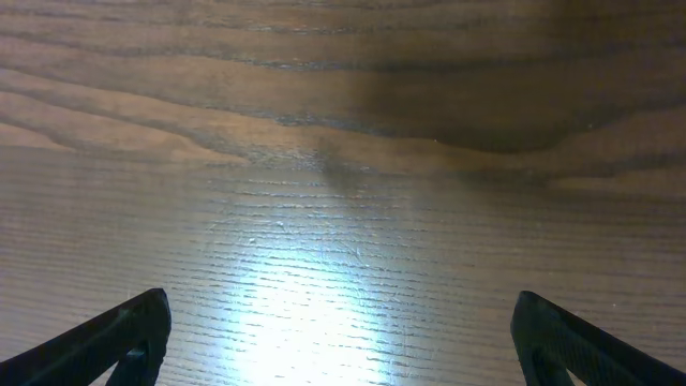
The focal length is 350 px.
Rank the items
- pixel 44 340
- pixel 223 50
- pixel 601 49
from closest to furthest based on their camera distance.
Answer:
pixel 601 49, pixel 223 50, pixel 44 340

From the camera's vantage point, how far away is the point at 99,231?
19.1 cm

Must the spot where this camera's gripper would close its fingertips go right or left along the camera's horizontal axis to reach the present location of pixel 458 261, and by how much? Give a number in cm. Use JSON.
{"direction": "right", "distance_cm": 5.5}

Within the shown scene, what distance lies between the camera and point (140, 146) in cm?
18.2

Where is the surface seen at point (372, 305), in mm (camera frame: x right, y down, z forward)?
(16, 55, 169)

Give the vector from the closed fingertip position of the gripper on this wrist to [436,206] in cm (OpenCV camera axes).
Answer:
(4.5, -2.8, 6.5)

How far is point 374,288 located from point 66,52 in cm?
20.4

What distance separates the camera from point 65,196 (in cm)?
19.2

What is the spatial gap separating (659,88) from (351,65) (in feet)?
0.420

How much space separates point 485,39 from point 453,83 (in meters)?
0.022

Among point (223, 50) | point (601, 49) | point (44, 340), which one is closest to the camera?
point (601, 49)

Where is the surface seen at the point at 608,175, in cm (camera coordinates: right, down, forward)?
(11.4, -0.7, 14.7)

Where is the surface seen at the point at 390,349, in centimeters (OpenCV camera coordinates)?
(2.5, 7.7, 16.9)

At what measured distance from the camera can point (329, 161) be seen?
0.166 meters

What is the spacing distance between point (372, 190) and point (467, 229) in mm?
47

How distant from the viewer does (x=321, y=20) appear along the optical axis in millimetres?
161

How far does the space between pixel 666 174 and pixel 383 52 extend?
5.10 inches

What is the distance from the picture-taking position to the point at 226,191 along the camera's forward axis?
0.578ft

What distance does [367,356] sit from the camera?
0.563 feet

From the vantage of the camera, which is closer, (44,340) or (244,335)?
(244,335)

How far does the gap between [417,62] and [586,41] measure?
70 millimetres

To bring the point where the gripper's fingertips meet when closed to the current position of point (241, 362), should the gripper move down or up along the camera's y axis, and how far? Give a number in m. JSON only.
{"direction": "down", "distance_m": 0.056}

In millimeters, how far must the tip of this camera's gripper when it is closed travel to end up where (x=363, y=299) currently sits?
77

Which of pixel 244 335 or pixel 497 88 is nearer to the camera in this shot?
pixel 497 88

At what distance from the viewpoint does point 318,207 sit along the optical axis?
16.9cm

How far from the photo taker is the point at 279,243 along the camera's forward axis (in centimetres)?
17.4

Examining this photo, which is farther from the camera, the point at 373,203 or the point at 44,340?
the point at 44,340
